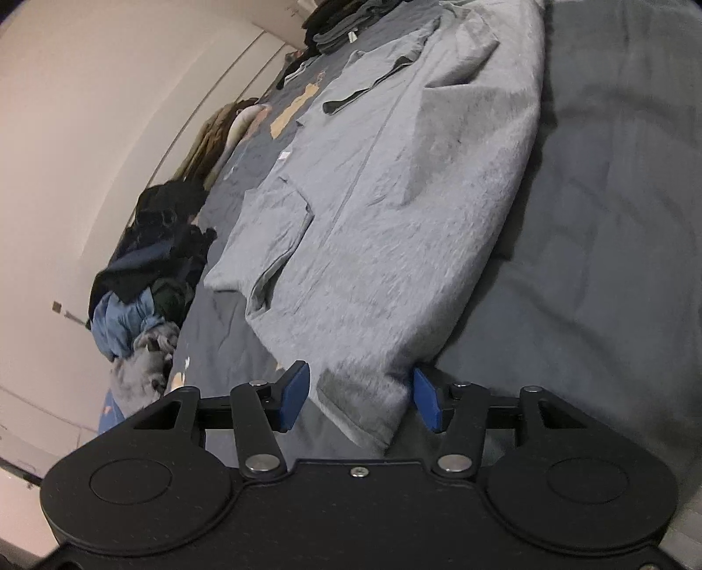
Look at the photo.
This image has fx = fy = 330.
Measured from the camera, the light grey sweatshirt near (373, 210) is 231mm away.
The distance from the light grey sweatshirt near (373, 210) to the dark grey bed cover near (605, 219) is 156mm.
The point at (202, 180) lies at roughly 1296mm from the camera.
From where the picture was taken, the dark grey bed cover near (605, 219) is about 117mm away.
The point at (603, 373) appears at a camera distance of 97mm.
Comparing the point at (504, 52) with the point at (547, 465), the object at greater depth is the point at (504, 52).
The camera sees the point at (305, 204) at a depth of 345mm.
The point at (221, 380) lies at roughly 331mm from the camera.
